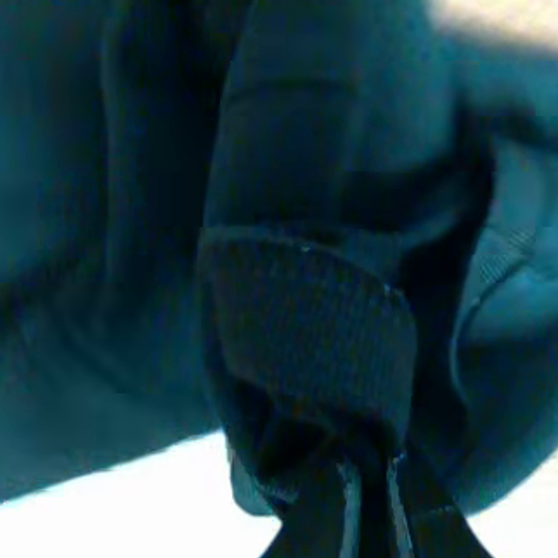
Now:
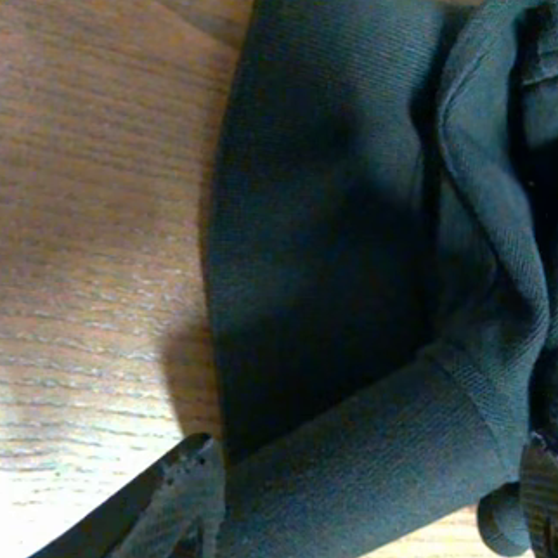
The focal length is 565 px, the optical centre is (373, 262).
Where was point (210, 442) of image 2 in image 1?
on the gripper
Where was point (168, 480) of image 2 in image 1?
on the gripper
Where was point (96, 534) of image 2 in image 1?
on the gripper
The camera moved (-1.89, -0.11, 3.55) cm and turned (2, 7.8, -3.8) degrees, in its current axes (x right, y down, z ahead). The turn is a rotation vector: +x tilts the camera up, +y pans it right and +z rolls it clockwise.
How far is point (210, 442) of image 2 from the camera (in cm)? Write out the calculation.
Same point in image 1: it moves with the camera, so can't triangulate
Depth ~ 9.0 cm
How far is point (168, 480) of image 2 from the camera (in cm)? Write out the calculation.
Same point in image 1: it moves with the camera, so can't triangulate
Depth ~ 7.3 cm
